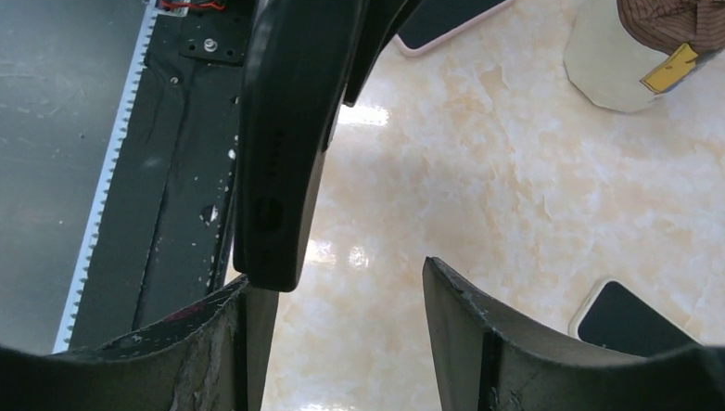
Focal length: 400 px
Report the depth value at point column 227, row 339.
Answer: I'd say 8.8 cm.
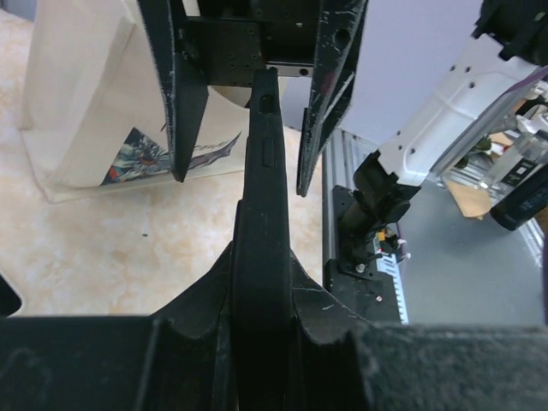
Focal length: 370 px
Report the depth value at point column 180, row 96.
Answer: I'd say 20.5 cm.
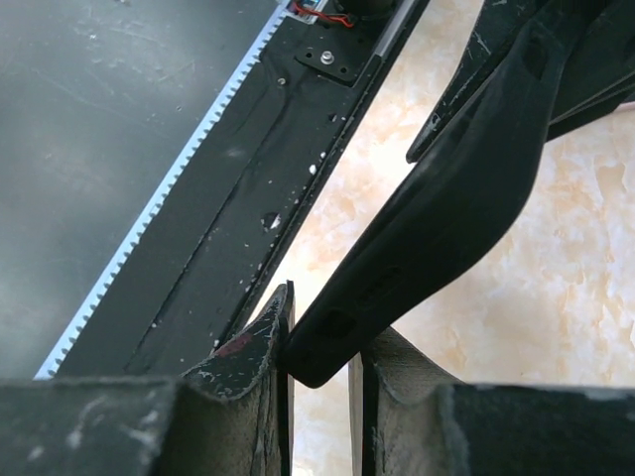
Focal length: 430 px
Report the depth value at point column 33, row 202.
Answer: I'd say 42.6 cm.
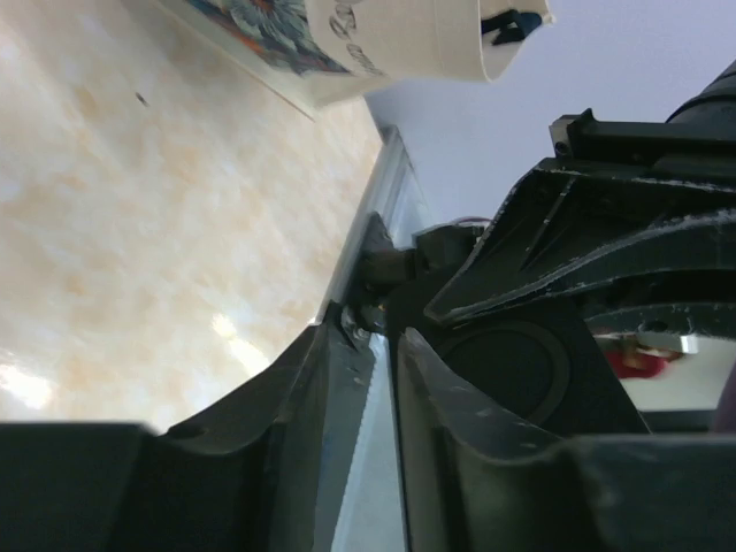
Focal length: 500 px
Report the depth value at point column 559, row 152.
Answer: I'd say 21.5 cm.
